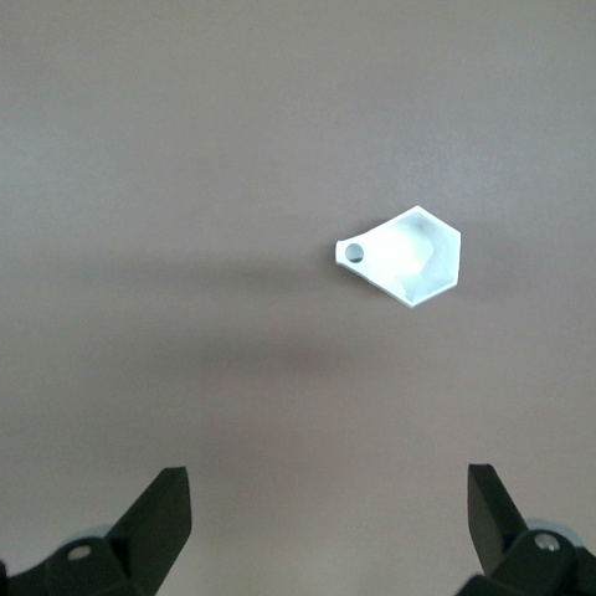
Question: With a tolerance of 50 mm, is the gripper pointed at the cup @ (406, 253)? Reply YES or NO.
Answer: NO

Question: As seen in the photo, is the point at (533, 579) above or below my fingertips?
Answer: below

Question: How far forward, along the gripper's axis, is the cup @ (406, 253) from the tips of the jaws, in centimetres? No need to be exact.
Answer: about 34 cm

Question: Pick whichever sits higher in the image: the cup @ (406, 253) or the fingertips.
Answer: the cup @ (406, 253)

